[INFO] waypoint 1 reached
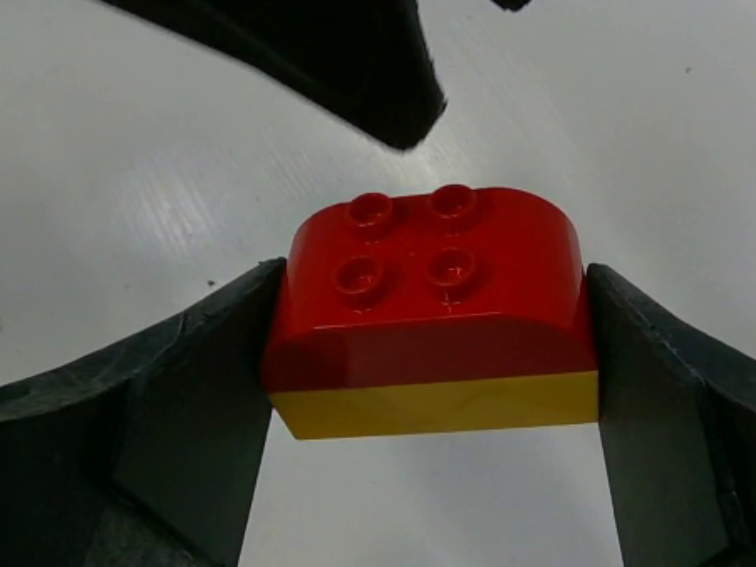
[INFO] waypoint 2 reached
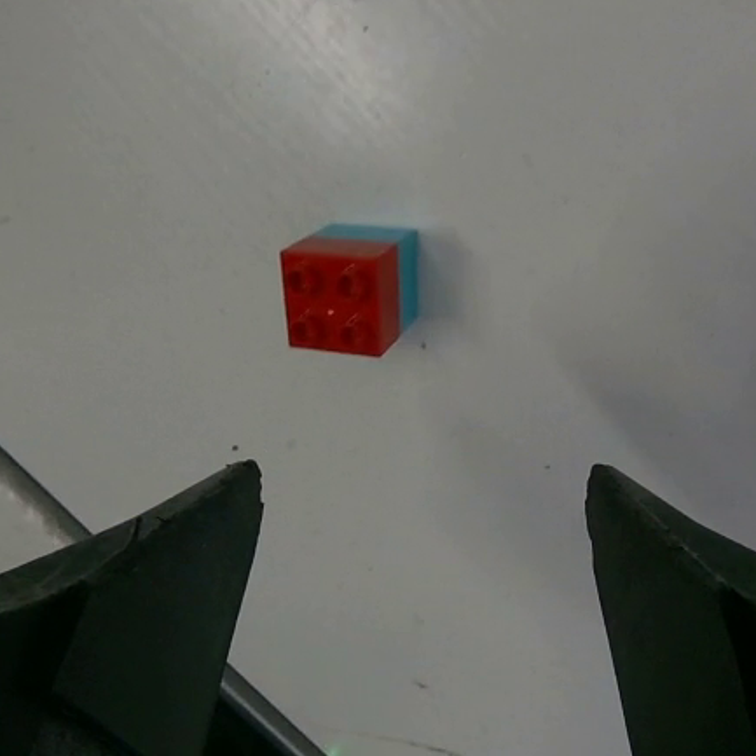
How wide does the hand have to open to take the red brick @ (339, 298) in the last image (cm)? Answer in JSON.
{"result_cm": 3.5}

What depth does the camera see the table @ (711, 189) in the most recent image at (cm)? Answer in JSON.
{"result_cm": 19.8}

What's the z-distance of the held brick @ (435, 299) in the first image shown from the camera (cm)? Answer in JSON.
{"result_cm": 11.0}

